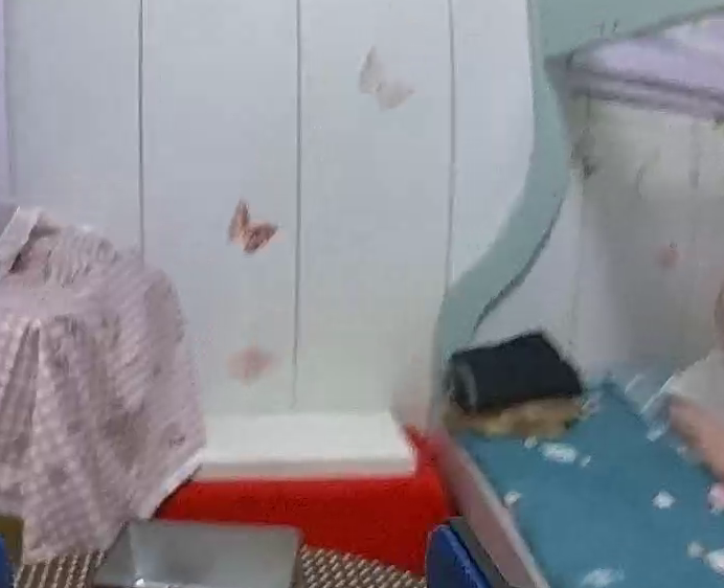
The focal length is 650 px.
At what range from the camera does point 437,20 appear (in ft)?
5.32

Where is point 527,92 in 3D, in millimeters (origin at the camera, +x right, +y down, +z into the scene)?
(473, -552, 1689)

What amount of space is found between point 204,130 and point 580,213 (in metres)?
1.05

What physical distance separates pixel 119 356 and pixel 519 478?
2.832 ft

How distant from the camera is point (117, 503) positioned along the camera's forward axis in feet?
3.50

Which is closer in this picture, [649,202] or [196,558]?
[196,558]

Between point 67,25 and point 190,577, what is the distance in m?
1.53

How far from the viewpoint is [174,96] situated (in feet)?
5.10

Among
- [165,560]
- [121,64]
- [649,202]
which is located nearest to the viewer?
[165,560]

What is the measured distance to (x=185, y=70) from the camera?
1.55 m

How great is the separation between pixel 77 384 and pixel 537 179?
1.29 meters

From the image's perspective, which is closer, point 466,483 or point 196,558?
point 196,558

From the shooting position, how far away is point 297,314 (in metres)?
1.71

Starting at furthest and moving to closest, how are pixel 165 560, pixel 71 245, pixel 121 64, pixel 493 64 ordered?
pixel 493 64, pixel 121 64, pixel 71 245, pixel 165 560

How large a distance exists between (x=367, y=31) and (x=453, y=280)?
2.278 ft

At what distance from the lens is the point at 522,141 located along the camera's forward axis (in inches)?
67.43

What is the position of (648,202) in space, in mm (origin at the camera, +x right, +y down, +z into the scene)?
(865, -287, 1794)

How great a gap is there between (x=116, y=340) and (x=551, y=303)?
1.19 metres

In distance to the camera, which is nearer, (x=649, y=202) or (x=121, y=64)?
(x=121, y=64)

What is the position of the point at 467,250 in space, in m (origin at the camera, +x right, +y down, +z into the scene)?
(0.288, -0.120, 1.748)

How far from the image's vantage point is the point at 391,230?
1708mm

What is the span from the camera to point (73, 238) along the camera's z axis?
4.679 feet

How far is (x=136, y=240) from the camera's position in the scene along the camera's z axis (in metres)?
1.60
